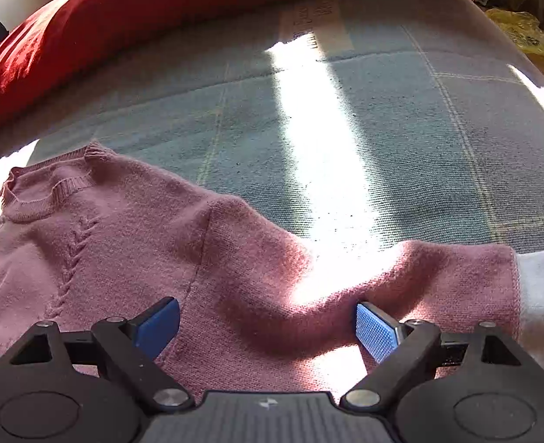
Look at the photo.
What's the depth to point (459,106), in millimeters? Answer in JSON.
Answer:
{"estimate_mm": 207}
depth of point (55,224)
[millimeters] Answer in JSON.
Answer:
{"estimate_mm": 243}
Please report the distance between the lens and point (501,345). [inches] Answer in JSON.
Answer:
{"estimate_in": 2.8}
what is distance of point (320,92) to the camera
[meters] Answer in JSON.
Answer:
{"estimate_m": 0.249}
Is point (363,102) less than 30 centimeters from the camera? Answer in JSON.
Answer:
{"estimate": true}
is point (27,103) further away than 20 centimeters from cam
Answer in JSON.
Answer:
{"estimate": true}
